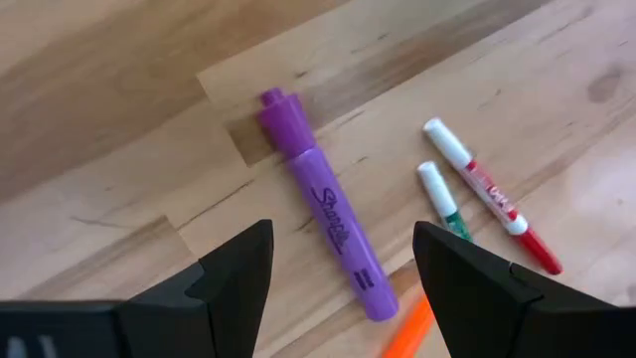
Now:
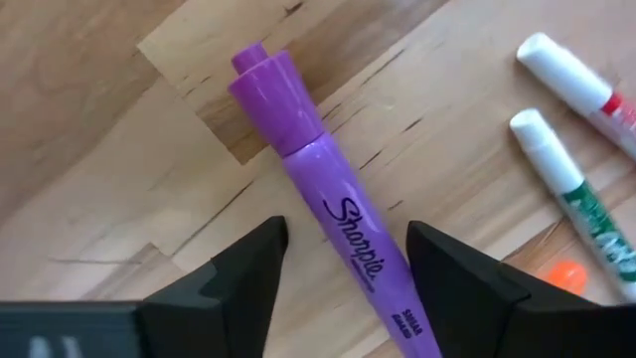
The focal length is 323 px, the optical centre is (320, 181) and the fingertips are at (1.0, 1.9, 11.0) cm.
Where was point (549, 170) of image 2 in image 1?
[438, 200]
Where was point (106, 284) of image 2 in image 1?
[117, 246]
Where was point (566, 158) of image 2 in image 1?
[448, 194]
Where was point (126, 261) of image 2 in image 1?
[140, 227]
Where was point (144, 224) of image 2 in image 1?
[163, 199]
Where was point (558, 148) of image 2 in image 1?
[444, 187]
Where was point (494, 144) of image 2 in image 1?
[408, 180]
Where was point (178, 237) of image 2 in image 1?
[187, 214]
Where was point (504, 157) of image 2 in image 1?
[414, 189]
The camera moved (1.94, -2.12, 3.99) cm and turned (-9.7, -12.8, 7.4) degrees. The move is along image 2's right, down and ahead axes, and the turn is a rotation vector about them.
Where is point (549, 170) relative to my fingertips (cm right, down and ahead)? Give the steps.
Same point in image 1: (438, 200)
Lens distortion: small
Without the rotation = (438, 200) rotated by (9.7, 12.8, -7.4) degrees = (528, 122)
Disparity in y = 122 − 170 = -48 px
Pixels from centre = 122 − 181 = -59 px
Depth = (focal length × move down − pixels from centre × move ahead) ÷ disparity = (323 × (-2.12) − (-59) × 3.99) ÷ (-48) = (-684.76 − (-235.41)) ÷ (-48) = -449.35 ÷ (-48) = 9.4 cm
Right of the camera = (x − centre x) × depth ÷ focal length = (549 − 320) × 9.4 ÷ 323 = 6.7 cm
Down from the camera = (y − centre y) × depth ÷ focal length = (170 − 181) × 9.4 ÷ 323 = -0.3 cm
Offset = (right, down, depth) − fingertips = (6.7, -0.3, 9.4) − (1.0, 1.9, 11.0) = (5.7, -2.2, -1.6) cm
Is that point where the fingertips would close? no
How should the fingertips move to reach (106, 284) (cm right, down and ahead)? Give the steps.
Same point in image 1: (117, 246)
Lens distortion: small
Without the rotation = (117, 246) rotated by (9.7, 12.8, -7.4) degrees = (215, 205)
Disparity in x = 215 − 106 = 109 px
Pixels from centre = 215 − 320 = -105 px
Depth = (focal length × move right − pixels from centre × move ahead) ÷ disparity = (323 × 1.94 − (-105) × 3.99) ÷ 109 = (626.62 − (-418.95)) ÷ 109 = 1045.57 ÷ 109 = 9.6 cm
Right of the camera = (x − centre x) × depth ÷ focal length = (106 − 320) × 9.6 ÷ 323 = -6.4 cm
Down from the camera = (y − centre y) × depth ÷ focal length = (284 − 181) × 9.6 ÷ 323 = 3.1 cm
Offset = (right, down, depth) − fingertips = (-6.4, 3.1, 9.6) − (1.0, 1.9, 11.0) = (-7.4, 1.2, -1.4) cm
Is that point where the fingertips would close? no
